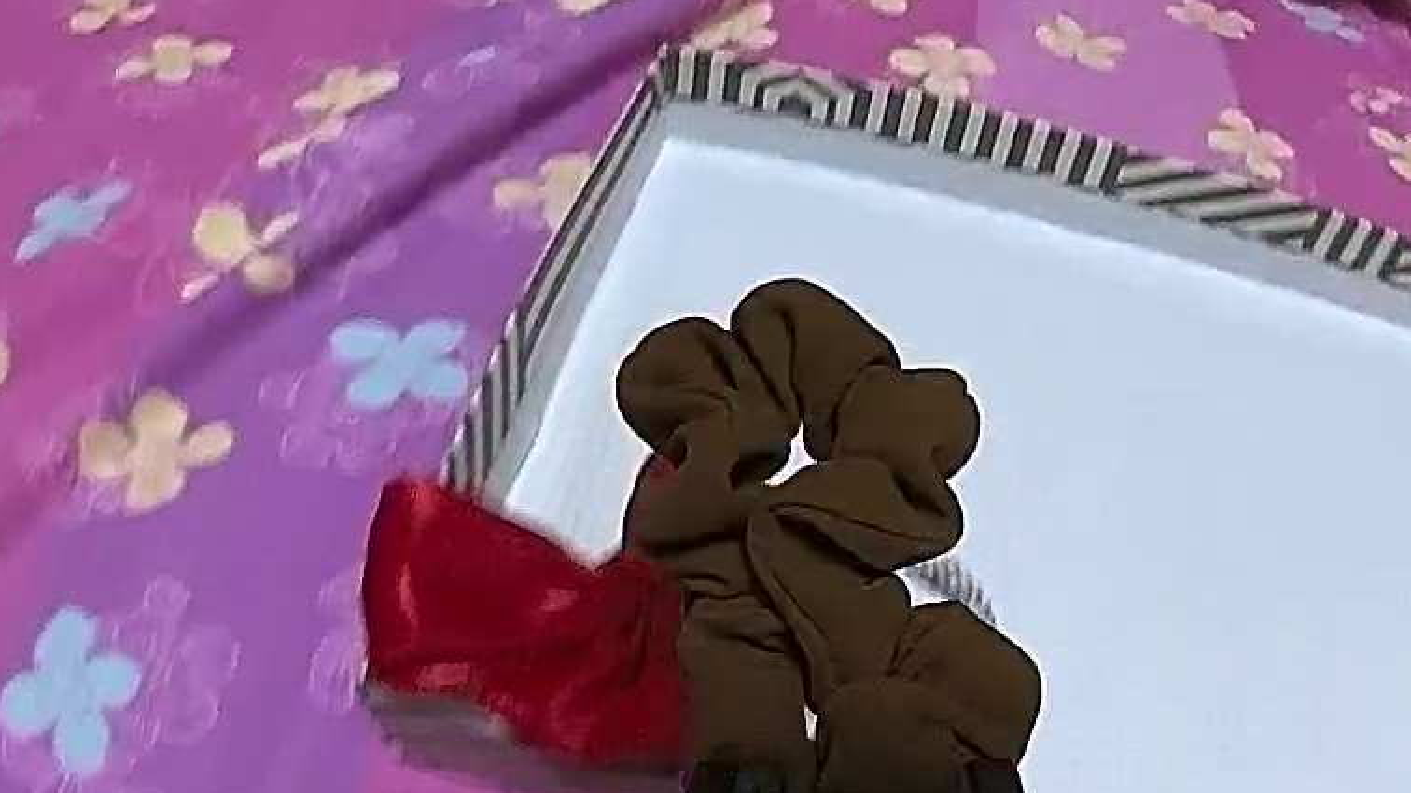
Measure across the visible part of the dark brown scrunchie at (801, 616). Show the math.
True size ≈ 3.4 cm
Edges: (685, 682), (976, 616)
Size in pixels = √((976 − 685)² + (682 − 616)²) = 298 px
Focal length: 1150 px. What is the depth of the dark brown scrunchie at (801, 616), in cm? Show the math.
Depth = focal length × true size ÷ size in pixels = 1150 × 3.4 ÷ 298 = 13.1 cm
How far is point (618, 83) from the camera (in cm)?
37.0
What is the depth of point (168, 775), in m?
0.21
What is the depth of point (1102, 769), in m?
0.26
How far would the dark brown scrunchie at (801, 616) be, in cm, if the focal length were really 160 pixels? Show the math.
Depth = focal length × true size ÷ size in pixels = 160 × 3.4 ÷ 298 = 1.8 cm
